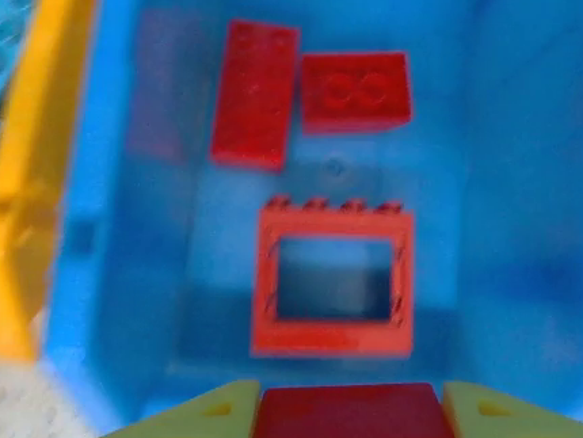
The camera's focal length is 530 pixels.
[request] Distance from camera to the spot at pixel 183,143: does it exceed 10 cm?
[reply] yep
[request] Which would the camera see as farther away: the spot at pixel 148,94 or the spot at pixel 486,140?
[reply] spot at pixel 486,140
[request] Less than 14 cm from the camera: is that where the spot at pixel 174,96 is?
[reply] nope
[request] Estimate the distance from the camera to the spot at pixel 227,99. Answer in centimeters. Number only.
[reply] 23.1
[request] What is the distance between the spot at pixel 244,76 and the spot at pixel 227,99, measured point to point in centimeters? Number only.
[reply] 1.3
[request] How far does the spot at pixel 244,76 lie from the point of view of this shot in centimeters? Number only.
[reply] 23.2
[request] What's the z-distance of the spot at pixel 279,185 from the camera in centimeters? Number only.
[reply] 24.8
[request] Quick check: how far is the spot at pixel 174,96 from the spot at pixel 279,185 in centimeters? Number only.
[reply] 7.4
